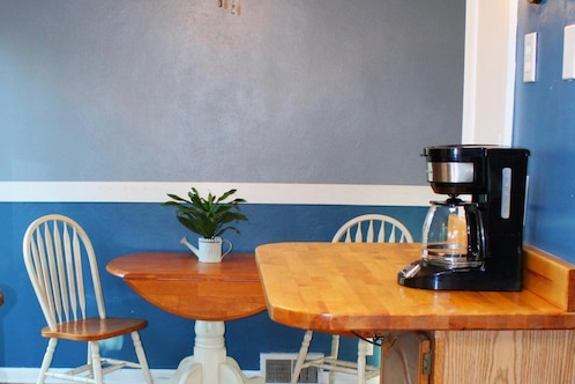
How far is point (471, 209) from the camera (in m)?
1.982
